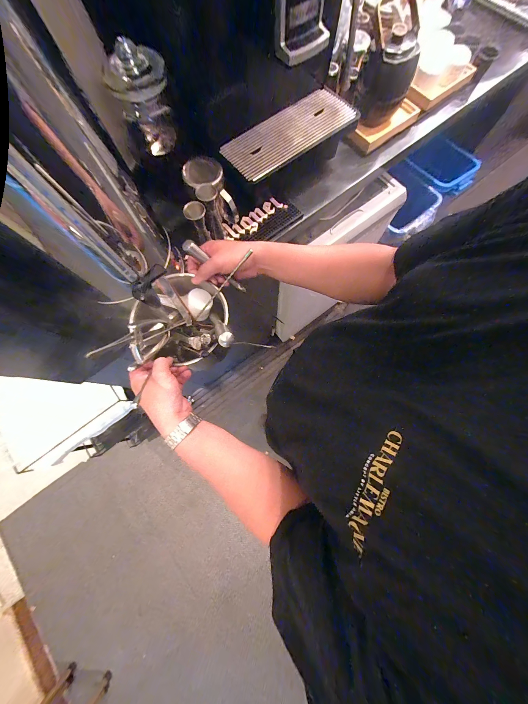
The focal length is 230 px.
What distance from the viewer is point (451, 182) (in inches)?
40.11

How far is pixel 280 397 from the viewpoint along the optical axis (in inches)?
18.93

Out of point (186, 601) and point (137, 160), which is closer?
point (137, 160)

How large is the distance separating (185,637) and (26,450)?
1.245 m

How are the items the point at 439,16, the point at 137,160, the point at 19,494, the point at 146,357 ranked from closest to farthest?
the point at 146,357 < the point at 137,160 < the point at 439,16 < the point at 19,494

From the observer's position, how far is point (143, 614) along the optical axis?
3.878ft

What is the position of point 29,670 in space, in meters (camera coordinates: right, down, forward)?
(-1.041, 1.414, 1.030)

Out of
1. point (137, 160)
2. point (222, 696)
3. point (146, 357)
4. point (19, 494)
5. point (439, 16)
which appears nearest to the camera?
point (146, 357)

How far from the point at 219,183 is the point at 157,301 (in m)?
0.300

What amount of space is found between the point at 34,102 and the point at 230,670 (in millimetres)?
1996

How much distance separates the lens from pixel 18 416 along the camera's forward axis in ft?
2.266

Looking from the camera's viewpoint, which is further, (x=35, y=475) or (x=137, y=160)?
(x=35, y=475)

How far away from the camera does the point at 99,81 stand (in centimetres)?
40.6

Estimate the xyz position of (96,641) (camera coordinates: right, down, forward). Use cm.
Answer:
(-83.8, 144.7, 116.0)

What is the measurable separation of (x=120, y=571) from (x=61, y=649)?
36.5 centimetres

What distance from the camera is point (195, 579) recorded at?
1195mm

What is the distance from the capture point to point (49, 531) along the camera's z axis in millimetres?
1208

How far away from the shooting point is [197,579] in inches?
46.97

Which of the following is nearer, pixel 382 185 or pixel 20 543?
pixel 382 185

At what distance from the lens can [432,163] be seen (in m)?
1.058

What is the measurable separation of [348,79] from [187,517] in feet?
6.045

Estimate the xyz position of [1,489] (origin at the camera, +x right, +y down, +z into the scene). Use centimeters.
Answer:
(-148.2, 77.9, 131.3)

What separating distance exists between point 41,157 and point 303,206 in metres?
0.530
